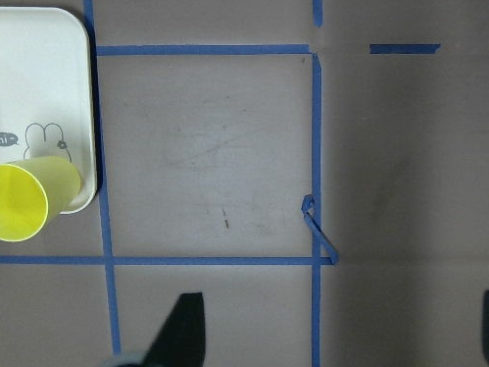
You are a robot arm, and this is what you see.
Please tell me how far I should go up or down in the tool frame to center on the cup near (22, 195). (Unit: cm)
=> Down: 4.1 centimeters
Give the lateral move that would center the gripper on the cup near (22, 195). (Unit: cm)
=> Left: 31.6 centimeters
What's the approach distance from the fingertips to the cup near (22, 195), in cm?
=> ~31.2 centimeters
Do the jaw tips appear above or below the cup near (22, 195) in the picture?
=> Below
